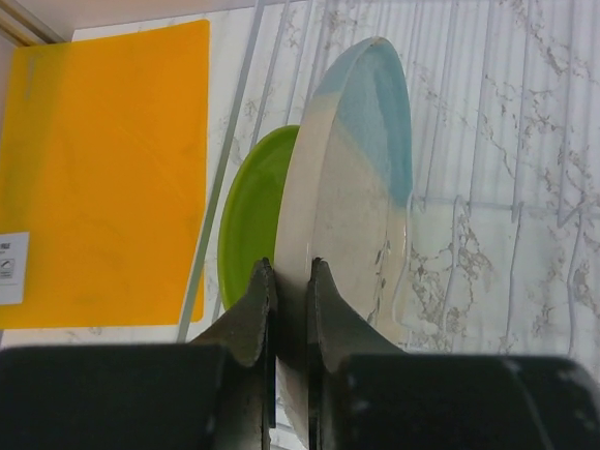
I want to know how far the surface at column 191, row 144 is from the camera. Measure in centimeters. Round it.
about 40 cm
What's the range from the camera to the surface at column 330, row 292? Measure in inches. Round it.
about 4 in
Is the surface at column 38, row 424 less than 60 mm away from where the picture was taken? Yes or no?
yes
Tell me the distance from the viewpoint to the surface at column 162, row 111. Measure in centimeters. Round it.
about 42 cm
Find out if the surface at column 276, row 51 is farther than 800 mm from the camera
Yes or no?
no
